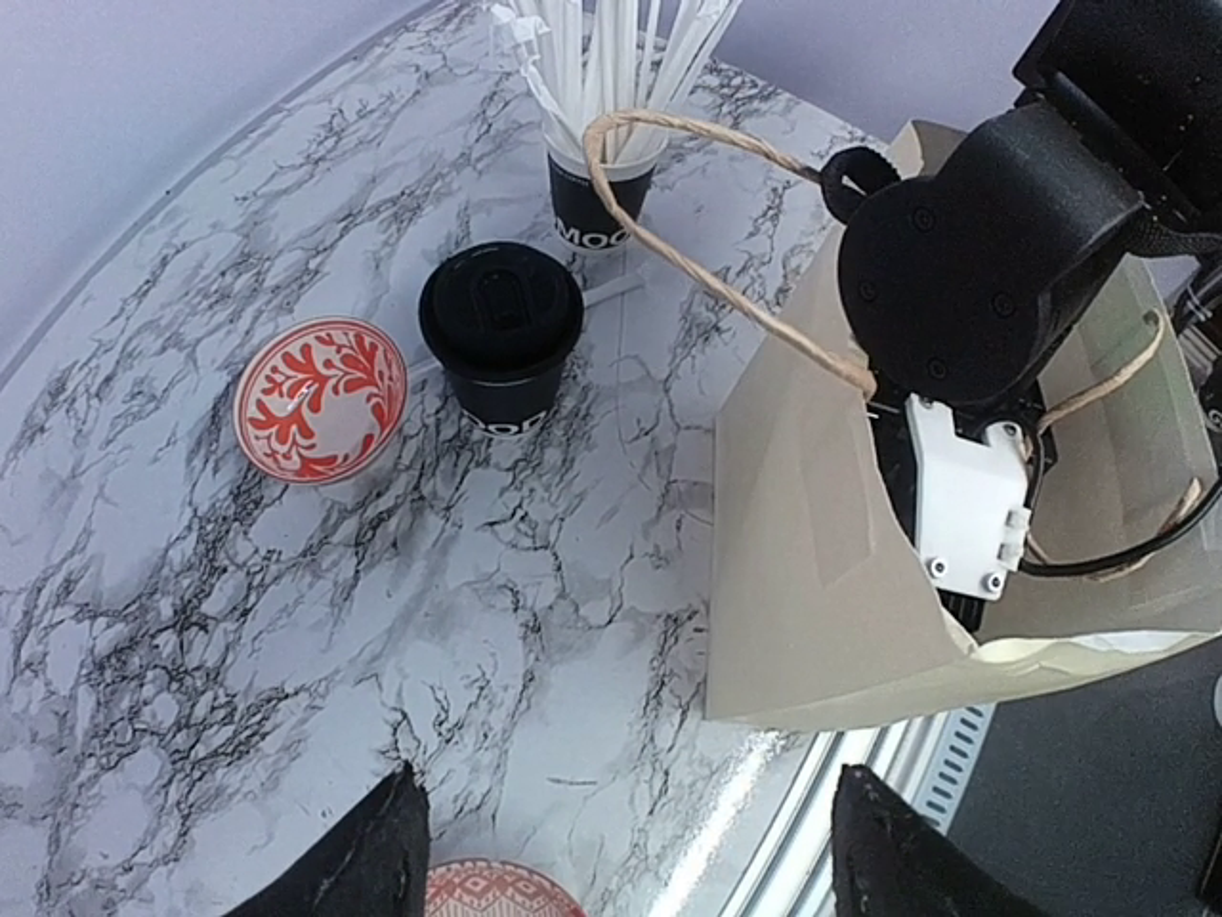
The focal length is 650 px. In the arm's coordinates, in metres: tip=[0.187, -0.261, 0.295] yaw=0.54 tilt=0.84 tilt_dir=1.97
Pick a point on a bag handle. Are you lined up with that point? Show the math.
Bag handle: at (846, 371)
Spot straight below the gripper: (561, 749)
Gap right in the picture: about 0.095 m
Gap up in the picture: about 0.134 m
Picture right, in the arm's axes = (cos(yaw), sin(yaw)) = (cos(0.54), sin(0.54)) = (0.858, 0.514)
Picture up, in the arm's axes = (-sin(yaw), cos(yaw)) = (-0.514, 0.858)
Move = gap right * picture right + gap up * picture up = 0.095 * (0.858, 0.514) + 0.134 * (-0.514, 0.858) = (0.013, 0.164) m
Target = tip + move = (0.187, -0.261) + (0.013, 0.164) = (0.200, -0.097) m
Distance to move = sqrt(0.013^2 + 0.164^2) = 0.165 m
Lined up (within 0.02 m)? 0.165 >= 0.02, so no
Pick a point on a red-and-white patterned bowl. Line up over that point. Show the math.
Red-and-white patterned bowl: at (319, 400)
Spot straight below the gripper: (561, 749)
Gap right in the picture: about -0.170 m
Gap up in the picture: about 0.216 m
Picture right, in the arm's axes = (cos(yaw), sin(yaw)) = (cos(0.54), sin(0.54)) = (0.858, 0.514)
Picture up, in the arm's axes = (-sin(yaw), cos(yaw)) = (-0.514, 0.858)
Move = gap right * picture right + gap up * picture up = -0.170 * (0.858, 0.514) + 0.216 * (-0.514, 0.858) = (-0.257, 0.098) m
Target = tip + move = (0.187, -0.261) + (-0.257, 0.098) = (-0.070, -0.163) m
Distance to move = sqrt((-0.257)^2 + 0.098^2) = 0.275 m
Already lined up (within 0.02 m)? 0.275 >= 0.02, so no
